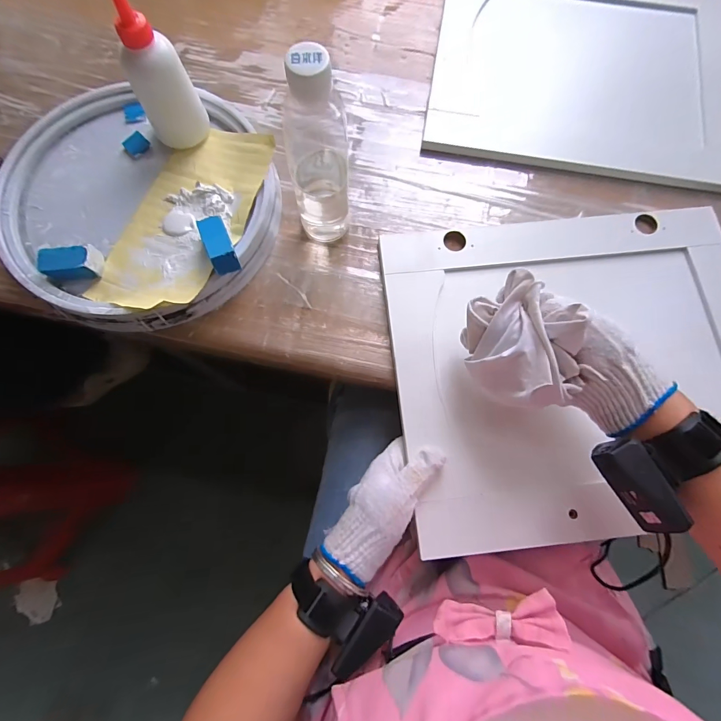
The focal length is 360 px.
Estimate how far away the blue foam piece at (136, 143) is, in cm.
42.7
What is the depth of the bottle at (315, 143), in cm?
33.4
